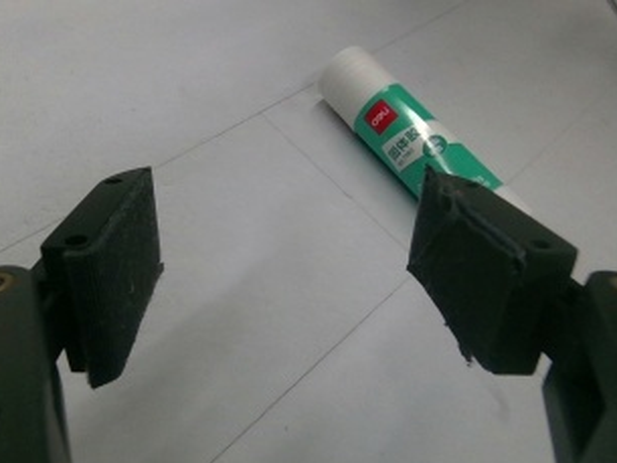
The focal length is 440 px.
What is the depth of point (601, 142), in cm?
20.8
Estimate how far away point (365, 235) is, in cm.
16.4
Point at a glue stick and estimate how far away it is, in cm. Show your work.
Position in the image: (399, 126)
Edge pixels: (395, 172), (441, 124)
Apparent span = √((441 - 395)² + (172 - 124)²) = 66 px
Physical span ≈ 2.4 cm
Distance from the camera = focal length · physical span / apparent span = 440 · 2.4 / 66 = 16.0 cm
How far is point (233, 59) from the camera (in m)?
0.20
